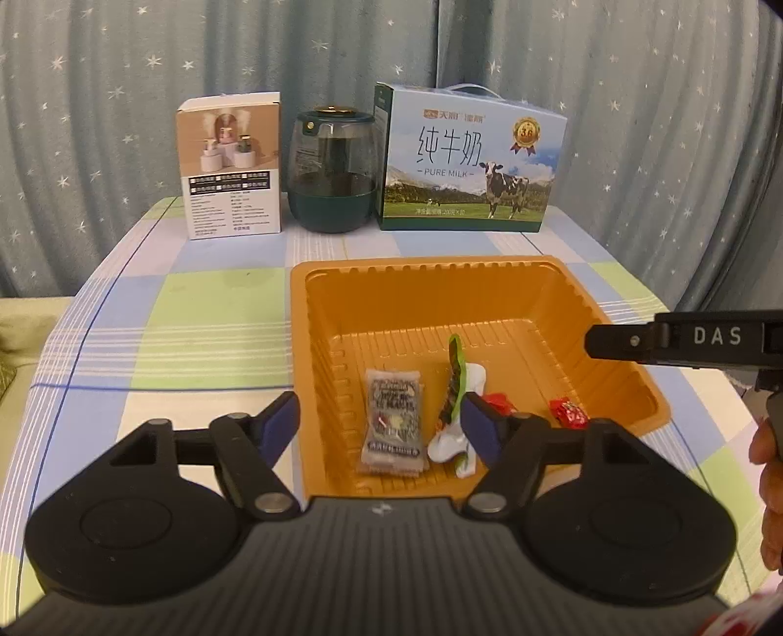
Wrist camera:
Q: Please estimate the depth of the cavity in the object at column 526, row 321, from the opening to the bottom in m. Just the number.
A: 0.067
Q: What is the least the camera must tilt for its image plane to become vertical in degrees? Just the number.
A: 41
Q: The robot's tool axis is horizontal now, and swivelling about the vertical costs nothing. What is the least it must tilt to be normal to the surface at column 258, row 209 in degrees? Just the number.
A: 3
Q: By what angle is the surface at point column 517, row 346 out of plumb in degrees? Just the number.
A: 88
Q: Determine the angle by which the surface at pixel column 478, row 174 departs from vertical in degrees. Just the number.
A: 3
